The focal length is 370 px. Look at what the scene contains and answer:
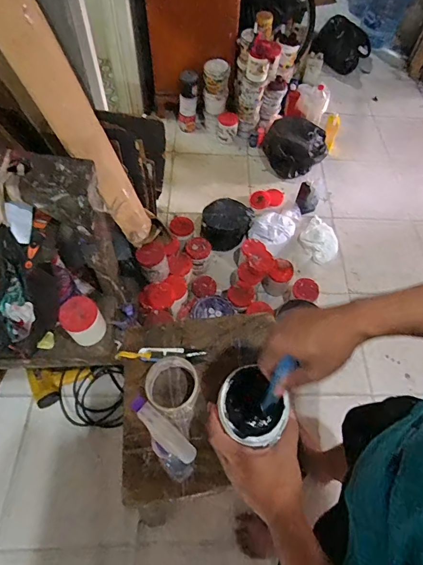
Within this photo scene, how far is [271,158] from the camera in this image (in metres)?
1.908

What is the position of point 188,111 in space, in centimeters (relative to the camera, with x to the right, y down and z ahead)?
(-12.9, -96.3, 196.9)

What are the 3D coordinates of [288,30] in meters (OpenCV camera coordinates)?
(0.505, -1.660, 2.200)

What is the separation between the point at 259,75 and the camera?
170.7 centimetres

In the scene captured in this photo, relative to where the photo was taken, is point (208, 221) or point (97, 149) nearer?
point (97, 149)

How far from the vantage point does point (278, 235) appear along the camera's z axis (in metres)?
1.656

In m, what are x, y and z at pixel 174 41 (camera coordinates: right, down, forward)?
(-0.190, -1.215, 1.716)

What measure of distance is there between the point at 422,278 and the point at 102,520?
143.2 cm

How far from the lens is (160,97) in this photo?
2.024 m

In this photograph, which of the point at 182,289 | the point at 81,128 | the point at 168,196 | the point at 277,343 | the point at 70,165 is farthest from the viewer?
the point at 168,196

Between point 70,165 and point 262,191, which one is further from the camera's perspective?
point 262,191

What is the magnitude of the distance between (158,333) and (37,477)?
2.986 ft

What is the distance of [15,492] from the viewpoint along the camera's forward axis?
4.347 feet

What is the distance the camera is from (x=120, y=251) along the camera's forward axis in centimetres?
129.6

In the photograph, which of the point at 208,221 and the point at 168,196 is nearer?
the point at 208,221

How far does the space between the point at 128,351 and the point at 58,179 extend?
409mm

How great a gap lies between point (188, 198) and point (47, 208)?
1.043 m

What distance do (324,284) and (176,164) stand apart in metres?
0.976

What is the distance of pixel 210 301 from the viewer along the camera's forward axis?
139.3 cm

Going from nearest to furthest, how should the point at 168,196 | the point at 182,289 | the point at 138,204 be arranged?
1. the point at 138,204
2. the point at 182,289
3. the point at 168,196

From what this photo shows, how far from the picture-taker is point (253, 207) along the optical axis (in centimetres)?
180.2

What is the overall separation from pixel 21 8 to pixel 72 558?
1.474 metres

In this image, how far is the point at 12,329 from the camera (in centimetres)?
99.9
